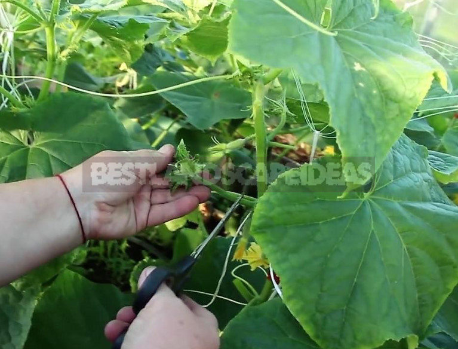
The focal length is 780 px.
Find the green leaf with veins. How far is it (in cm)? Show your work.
Pixel: (204, 99)
Edges: (151, 82), (249, 111)
Apparent size = √((249 - 151)² + (111 - 82)²) = 102 px
Real size ≈ 12.1 cm
Depth = focal length × real size / apparent size = 780 × 12.1 / 102 = 92.5 cm
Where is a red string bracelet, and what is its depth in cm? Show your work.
Pixel: (74, 207)
Edges: (60, 174), (86, 240)
Apparent size = √((86 - 60)² + (240 - 174)²) = 71 px
Real size ≈ 6.5 cm
Depth = focal length × real size / apparent size = 780 × 6.5 / 71 = 71.4 cm
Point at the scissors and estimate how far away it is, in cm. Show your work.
Pixel: (172, 274)
Edges: (112, 347), (242, 194)
Apparent size = √((242 - 112)² + (347 - 194)²) = 201 px
Real size ≈ 15.8 cm
Depth = focal length × real size / apparent size = 780 × 15.8 / 201 = 61.3 cm
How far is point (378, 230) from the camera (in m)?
0.604
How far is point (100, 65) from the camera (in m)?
1.183
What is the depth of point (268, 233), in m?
0.598
